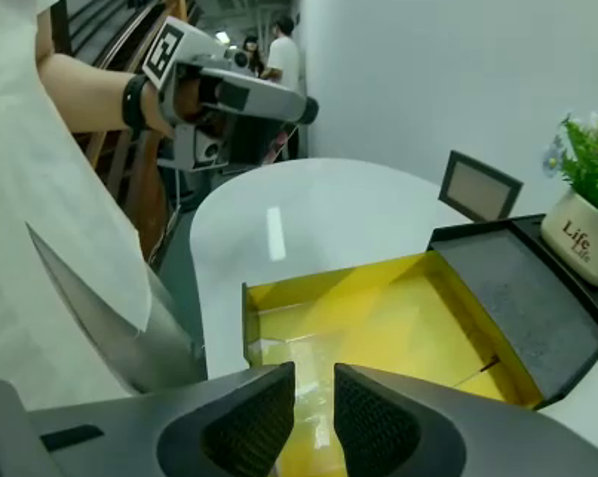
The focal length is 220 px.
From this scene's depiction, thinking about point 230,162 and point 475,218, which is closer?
point 230,162

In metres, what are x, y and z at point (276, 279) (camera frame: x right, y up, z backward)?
(-0.030, -0.054, -0.293)

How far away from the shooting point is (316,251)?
0.332m

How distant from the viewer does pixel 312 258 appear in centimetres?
32.0

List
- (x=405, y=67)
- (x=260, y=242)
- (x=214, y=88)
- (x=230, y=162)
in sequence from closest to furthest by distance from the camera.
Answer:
1. (x=214, y=88)
2. (x=230, y=162)
3. (x=260, y=242)
4. (x=405, y=67)

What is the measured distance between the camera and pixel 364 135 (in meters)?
1.081

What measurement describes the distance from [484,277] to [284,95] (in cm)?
25.6

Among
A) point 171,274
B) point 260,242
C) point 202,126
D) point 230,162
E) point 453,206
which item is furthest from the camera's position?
point 171,274

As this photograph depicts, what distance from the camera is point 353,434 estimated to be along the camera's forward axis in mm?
81

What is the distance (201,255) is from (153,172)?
145.8cm

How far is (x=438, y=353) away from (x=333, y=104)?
1.722 m

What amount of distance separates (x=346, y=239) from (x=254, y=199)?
0.221 metres

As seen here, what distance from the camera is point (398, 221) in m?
0.382

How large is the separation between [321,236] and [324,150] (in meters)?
1.829

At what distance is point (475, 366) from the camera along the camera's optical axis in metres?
0.164

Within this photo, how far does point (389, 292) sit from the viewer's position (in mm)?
247

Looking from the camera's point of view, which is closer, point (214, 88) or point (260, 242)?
point (214, 88)

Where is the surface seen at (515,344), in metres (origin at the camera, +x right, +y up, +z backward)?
(0.182, -0.086, -0.127)

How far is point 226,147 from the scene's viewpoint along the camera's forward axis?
0.242m

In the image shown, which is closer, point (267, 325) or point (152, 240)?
point (267, 325)

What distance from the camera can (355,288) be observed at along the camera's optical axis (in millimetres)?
250

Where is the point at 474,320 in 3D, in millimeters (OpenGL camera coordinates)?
(194, -89, -196)

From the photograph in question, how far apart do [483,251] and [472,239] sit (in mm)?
22
